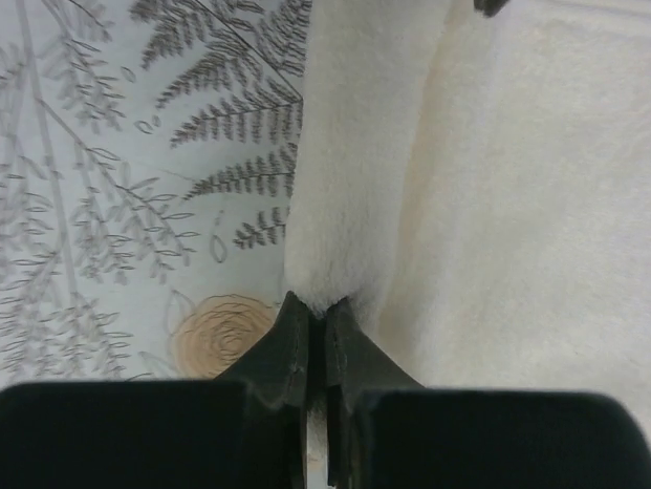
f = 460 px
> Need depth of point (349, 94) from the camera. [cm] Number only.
14.3
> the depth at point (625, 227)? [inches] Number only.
6.5
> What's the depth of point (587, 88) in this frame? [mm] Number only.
154
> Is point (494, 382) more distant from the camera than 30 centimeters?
No.
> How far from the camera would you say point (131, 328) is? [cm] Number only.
15.5
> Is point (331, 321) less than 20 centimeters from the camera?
Yes.
